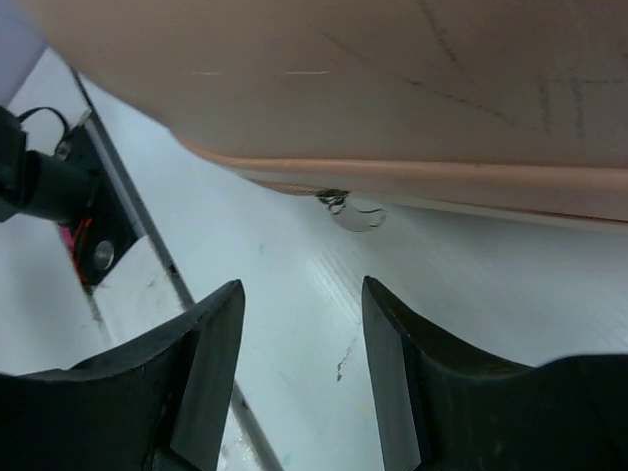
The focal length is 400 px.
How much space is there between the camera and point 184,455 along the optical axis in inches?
3.22

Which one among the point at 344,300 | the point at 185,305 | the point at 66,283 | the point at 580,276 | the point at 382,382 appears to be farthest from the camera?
the point at 66,283

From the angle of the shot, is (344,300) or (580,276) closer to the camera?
(580,276)

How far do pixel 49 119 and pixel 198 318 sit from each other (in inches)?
21.75

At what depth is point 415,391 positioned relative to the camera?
70 mm

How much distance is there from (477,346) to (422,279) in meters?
0.05

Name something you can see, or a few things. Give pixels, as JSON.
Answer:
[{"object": "luggage", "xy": [394, 84]}]

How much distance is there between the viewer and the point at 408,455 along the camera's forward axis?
0.248ft

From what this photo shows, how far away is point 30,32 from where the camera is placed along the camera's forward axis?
536 mm

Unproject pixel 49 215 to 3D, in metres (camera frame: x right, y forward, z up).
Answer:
(-0.257, 0.381, 0.019)

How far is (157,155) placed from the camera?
39.0cm

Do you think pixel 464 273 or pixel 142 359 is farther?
pixel 464 273

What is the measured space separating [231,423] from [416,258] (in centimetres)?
17.4

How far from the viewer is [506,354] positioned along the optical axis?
0.21m

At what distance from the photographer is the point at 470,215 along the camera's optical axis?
231 mm

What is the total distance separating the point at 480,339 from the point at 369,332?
116 mm

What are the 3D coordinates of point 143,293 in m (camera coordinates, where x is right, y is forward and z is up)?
(-0.152, 0.352, -0.052)

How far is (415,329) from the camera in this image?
95 millimetres
